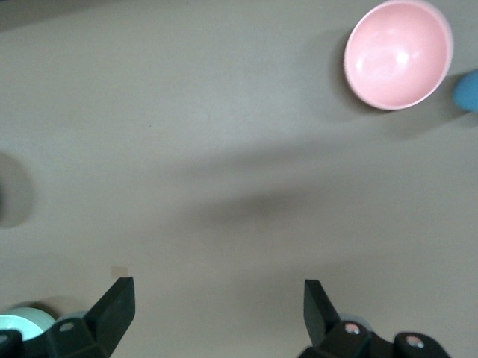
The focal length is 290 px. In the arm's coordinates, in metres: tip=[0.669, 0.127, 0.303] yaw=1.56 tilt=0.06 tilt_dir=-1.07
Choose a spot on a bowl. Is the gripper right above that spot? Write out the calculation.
Bowl: pixel (399, 48)
Where the gripper would land: (242, 189)
Offset right in the image ≈ 0.228 m
Offset up in the image ≈ 0.205 m
Image right, in the arm's axes = (cos(yaw), sin(yaw)) = (cos(1.56), sin(1.56)) = (0.011, 1.000)
Image up, in the arm's axes = (-sin(yaw), cos(yaw)) = (-1.000, 0.011)
Move = offset right × image right + offset up × image up = 0.228 × (0.011, 1.000) + 0.205 × (-1.000, 0.011) = (-0.202, 0.230) m
Target = tip + move = (0.669, 0.127) + (-0.202, 0.230) = (0.467, 0.357) m
Distance to move = √((-0.202)² + 0.230²) = 0.306 m
Lined up (within 0.02 m)? 0.306 ≥ 0.02, so no
